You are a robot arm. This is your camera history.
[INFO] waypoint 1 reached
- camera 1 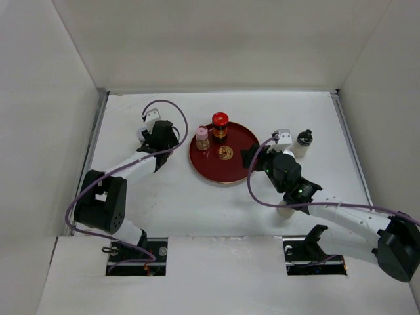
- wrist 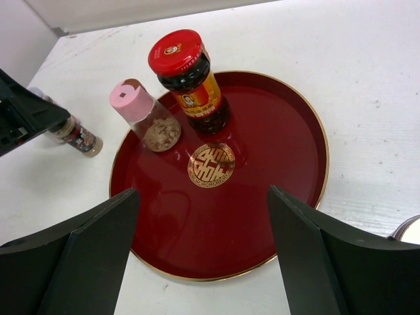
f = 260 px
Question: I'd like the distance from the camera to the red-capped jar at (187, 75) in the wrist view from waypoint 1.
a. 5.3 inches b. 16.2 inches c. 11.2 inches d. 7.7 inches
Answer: c

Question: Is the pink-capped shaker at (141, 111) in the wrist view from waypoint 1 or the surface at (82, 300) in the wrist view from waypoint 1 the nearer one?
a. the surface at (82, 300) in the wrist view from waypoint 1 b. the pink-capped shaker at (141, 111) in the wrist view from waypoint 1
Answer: a

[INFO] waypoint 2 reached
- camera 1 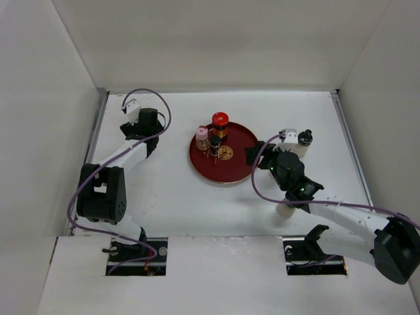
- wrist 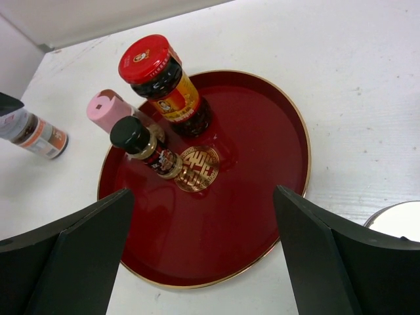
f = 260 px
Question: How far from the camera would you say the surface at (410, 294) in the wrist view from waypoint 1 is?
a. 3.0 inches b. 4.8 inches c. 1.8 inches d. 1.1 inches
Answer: c

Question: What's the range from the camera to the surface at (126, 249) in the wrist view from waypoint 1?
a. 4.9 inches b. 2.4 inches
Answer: a

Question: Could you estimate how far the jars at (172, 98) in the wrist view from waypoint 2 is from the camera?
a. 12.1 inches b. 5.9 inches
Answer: a

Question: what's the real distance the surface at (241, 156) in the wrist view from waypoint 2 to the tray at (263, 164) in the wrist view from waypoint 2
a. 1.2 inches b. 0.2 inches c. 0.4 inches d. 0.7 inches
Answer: a

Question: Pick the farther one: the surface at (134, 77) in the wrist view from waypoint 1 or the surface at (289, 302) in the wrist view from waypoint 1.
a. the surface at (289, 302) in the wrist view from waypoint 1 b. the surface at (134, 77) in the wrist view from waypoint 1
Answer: b

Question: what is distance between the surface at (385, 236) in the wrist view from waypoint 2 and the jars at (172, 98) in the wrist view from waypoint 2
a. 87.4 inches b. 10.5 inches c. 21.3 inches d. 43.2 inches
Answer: b

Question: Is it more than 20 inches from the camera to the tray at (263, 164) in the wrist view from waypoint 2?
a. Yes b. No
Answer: b

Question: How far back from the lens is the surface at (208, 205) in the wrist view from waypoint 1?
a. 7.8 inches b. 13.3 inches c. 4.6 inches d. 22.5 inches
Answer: b

